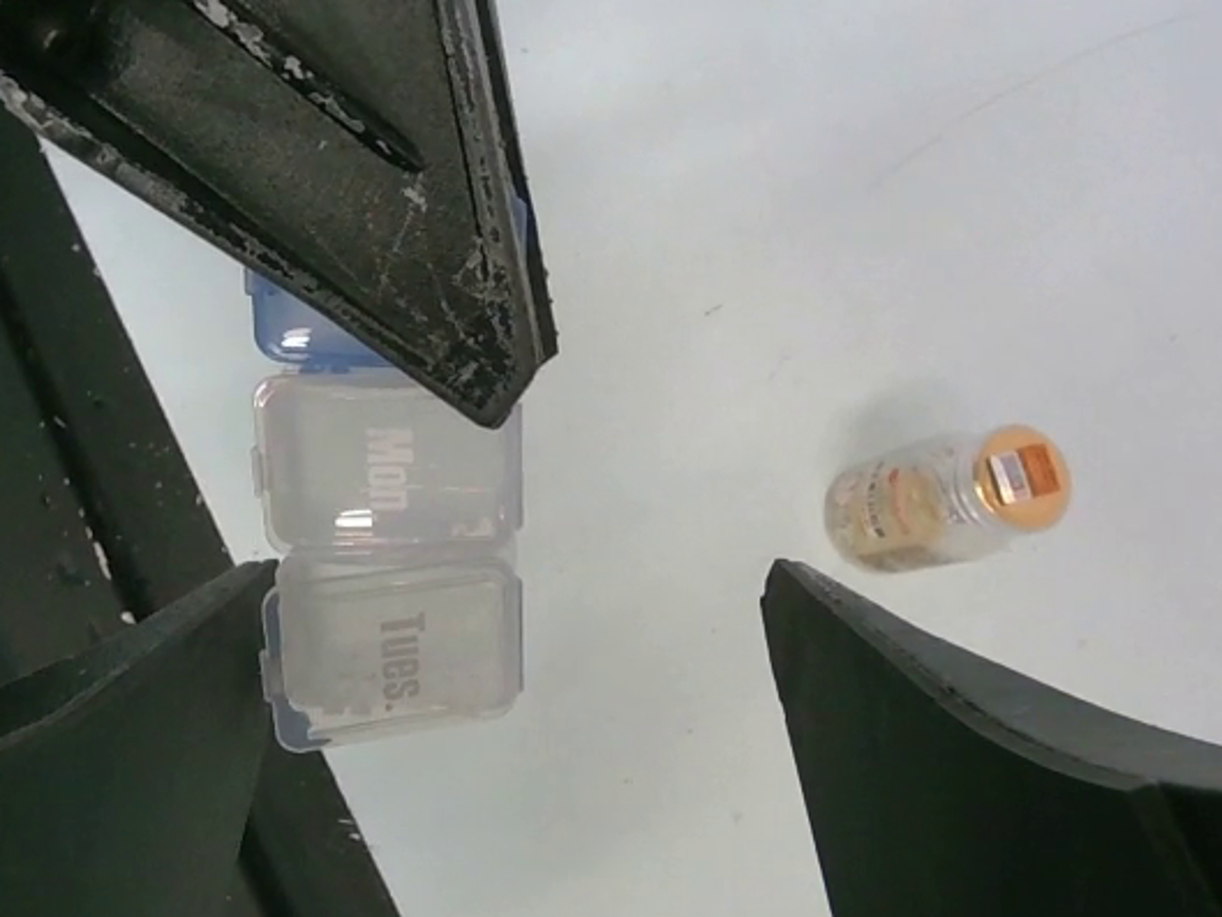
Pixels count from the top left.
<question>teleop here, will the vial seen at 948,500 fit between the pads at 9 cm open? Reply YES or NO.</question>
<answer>YES</answer>
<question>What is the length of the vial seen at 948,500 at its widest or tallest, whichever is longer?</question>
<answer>10.0 cm</answer>
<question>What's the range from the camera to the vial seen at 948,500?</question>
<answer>33.0 cm</answer>
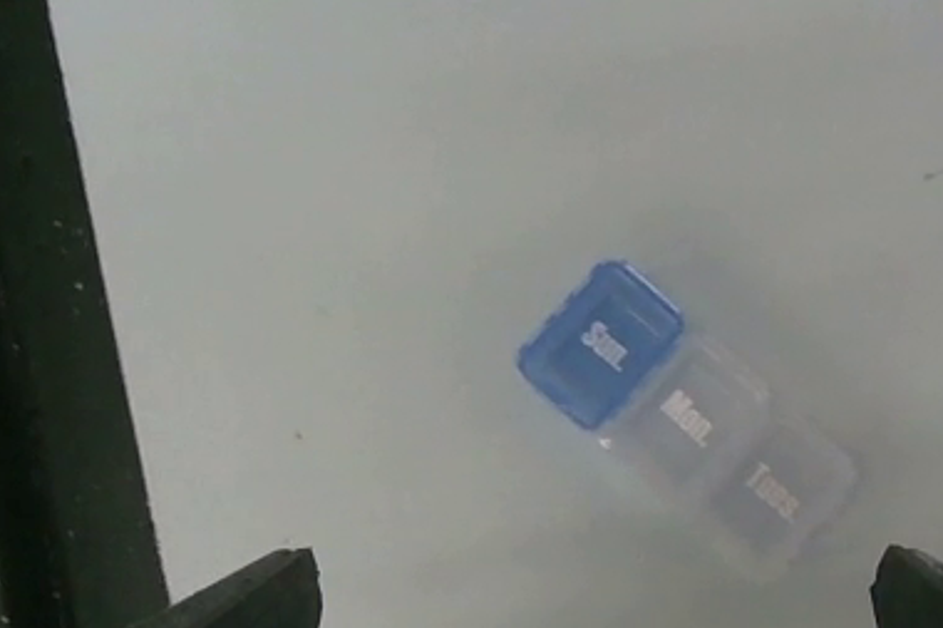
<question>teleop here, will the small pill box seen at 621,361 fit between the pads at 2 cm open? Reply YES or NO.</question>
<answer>NO</answer>
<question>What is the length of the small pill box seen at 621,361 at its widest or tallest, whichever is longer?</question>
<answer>9.3 cm</answer>
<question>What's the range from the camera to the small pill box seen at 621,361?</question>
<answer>25.3 cm</answer>
